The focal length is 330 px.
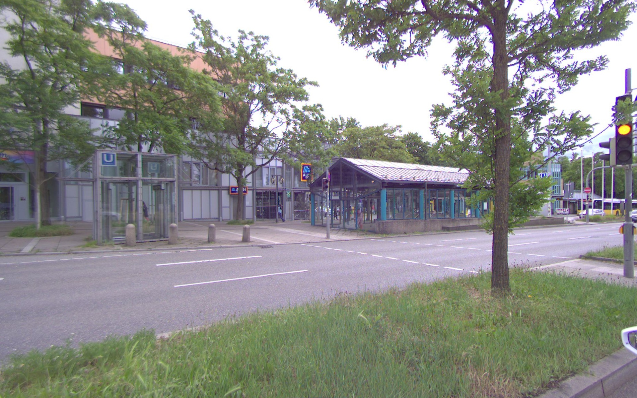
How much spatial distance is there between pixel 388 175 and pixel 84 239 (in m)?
15.0

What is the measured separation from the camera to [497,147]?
14.0 ft

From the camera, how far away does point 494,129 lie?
4.20 metres

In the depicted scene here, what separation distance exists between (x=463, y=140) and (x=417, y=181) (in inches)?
627

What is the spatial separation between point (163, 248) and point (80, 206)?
1643 centimetres

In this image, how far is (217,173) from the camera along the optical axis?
2938 cm

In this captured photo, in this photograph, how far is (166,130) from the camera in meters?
15.5

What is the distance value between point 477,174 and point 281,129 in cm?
1984

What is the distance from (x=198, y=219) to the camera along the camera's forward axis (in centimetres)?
2640

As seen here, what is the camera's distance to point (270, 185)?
32.5m

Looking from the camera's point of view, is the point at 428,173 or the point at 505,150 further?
the point at 428,173

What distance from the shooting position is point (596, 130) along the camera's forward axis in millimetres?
3896

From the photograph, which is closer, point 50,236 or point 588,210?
point 50,236

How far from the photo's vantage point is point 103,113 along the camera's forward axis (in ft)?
87.6

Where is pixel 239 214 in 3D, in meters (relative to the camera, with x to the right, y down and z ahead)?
(-6.46, 1.01, 25.77)

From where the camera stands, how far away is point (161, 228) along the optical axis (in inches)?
563

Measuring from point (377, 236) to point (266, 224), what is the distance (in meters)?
9.33

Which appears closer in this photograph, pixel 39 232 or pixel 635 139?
pixel 635 139

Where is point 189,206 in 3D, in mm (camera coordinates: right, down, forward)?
(-11236, 417, 27969)

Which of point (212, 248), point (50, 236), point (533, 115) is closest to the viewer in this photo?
point (533, 115)

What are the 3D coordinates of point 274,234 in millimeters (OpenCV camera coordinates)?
(-2335, 1617, 16490)

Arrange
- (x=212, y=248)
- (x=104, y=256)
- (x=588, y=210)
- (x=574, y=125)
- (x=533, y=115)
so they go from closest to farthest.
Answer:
(x=574, y=125) < (x=533, y=115) < (x=104, y=256) < (x=212, y=248) < (x=588, y=210)

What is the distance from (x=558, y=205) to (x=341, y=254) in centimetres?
6770
